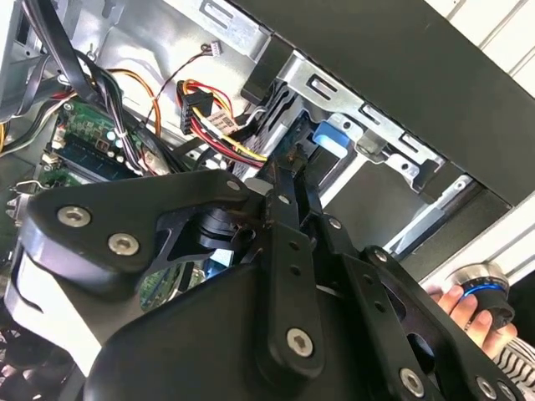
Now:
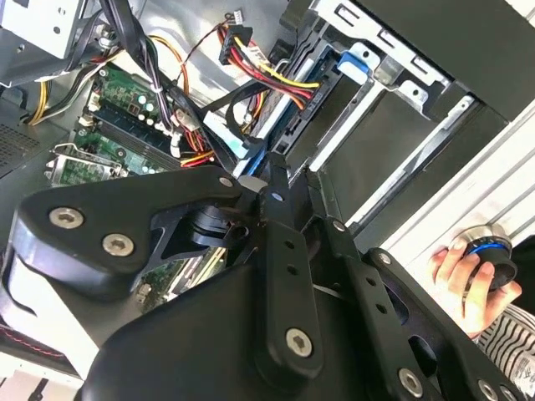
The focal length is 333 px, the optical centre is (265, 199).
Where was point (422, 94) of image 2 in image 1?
[412, 169]
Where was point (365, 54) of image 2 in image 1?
[346, 125]
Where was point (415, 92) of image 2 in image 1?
[405, 166]
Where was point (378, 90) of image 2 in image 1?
[361, 162]
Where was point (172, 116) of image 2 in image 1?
[140, 160]
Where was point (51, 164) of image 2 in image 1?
[13, 203]
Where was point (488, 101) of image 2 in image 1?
[488, 185]
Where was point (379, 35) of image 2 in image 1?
[361, 109]
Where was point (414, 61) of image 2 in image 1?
[402, 138]
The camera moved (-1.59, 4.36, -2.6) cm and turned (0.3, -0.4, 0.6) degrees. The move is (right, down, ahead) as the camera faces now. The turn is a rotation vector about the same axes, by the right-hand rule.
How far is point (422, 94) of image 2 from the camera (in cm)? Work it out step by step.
In image 1: (412, 169)
Lens distortion: small
With the camera's turn undone = (412, 169) rotated by (-0.3, 0.4, -0.6) degrees = (414, 169)
Parallax in y = 169 - 94 = 75 px
Pixels from centre = 169 - 199 = -30 px
Depth = (focal length * move down - pixels from centre * move ahead) / parallax = (333 * 4.36 - (-30) * (-2.6)) / 75 = (1451.88 - 78) / 75 = 1373.88 / 75 = 18.3 cm
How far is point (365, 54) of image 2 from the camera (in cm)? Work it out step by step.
In image 1: (346, 125)
Lens distortion: small
With the camera's turn undone = (346, 125) rotated by (-0.3, 0.4, -0.6) degrees = (348, 126)
Parallax in y = 126 - 54 = 72 px
Pixels from centre = 126 - 199 = -73 px
Depth = (focal length * move down - pixels from centre * move ahead) / parallax = (333 * 4.36 - (-73) * (-2.6)) / 72 = (1451.88 - 189.8) / 72 = 1262.08 / 72 = 17.5 cm
